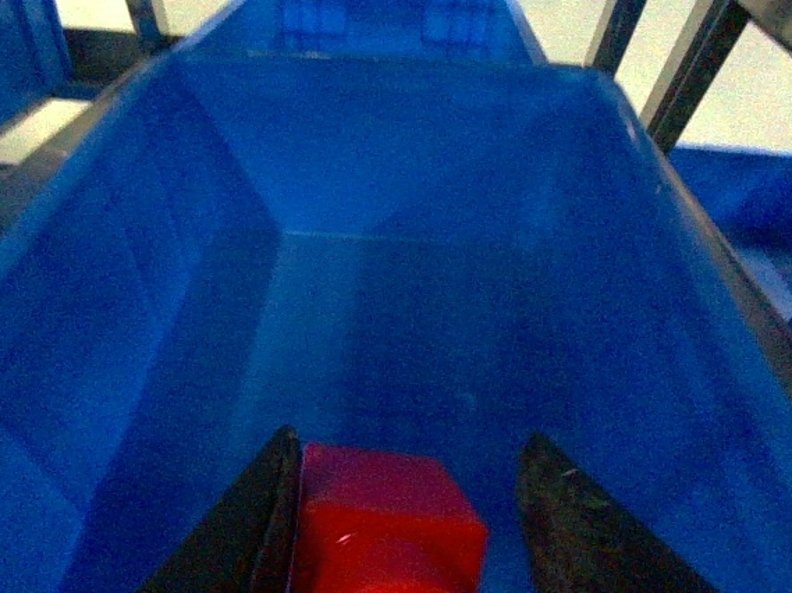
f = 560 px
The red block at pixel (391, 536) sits 0.9 in from the gripper's fingertips.
